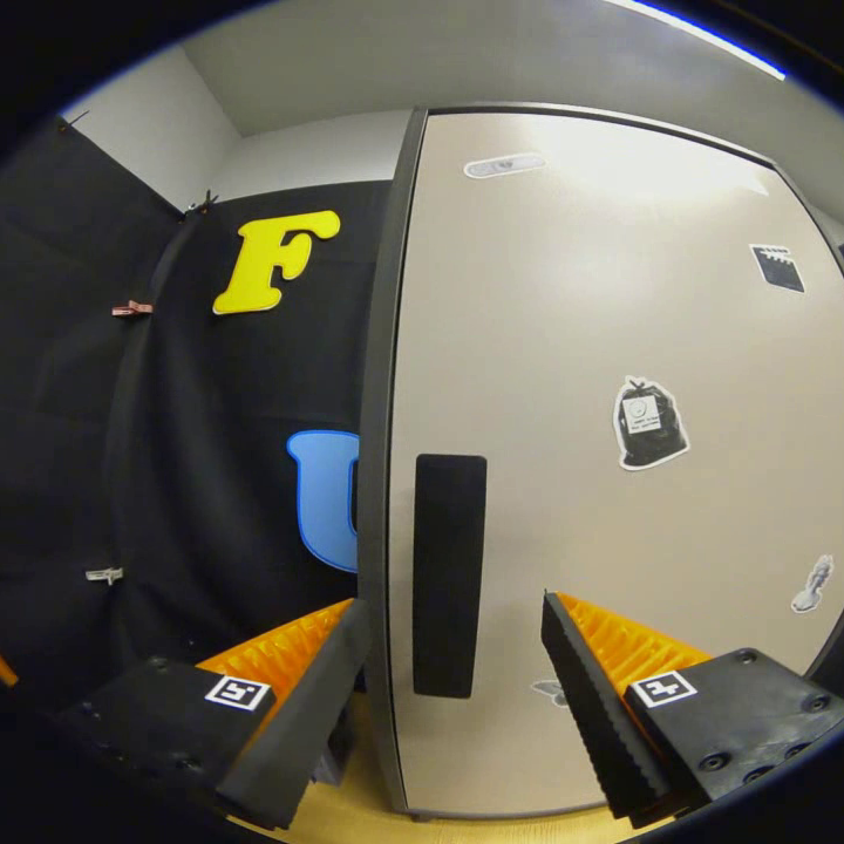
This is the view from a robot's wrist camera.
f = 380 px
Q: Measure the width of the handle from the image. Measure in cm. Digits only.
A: 3
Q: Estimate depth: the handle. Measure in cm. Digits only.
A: 17
